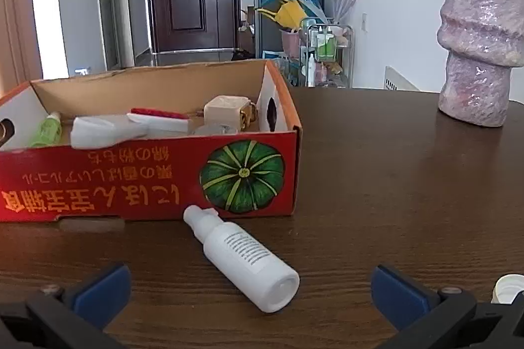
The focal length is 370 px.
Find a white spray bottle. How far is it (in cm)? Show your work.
Location: (245, 252)
Endpoints: (223, 274), (253, 237)
Size in pixels = √((253 − 223)² + (274 − 237)²) = 48 px
True size ≈ 2.8 cm
Distance = focal length × true size ÷ size in pixels = 370 × 2.8 ÷ 48 = 21.6 cm
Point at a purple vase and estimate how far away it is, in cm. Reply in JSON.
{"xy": [482, 39], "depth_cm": 38.0}
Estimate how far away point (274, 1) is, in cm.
258.5
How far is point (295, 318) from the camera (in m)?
0.20
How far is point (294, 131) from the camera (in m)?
0.24
